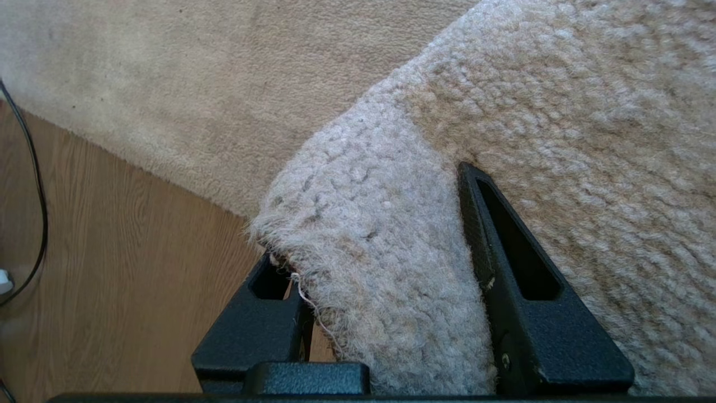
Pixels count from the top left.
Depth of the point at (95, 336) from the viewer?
About 46.7 cm from the camera.

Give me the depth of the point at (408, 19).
The camera is 29.7 cm from the point at (408, 19).

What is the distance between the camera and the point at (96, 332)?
Roughly 46.7 cm from the viewpoint.

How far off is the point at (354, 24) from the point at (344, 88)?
Around 5.6 cm, point to point.

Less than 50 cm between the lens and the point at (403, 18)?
yes

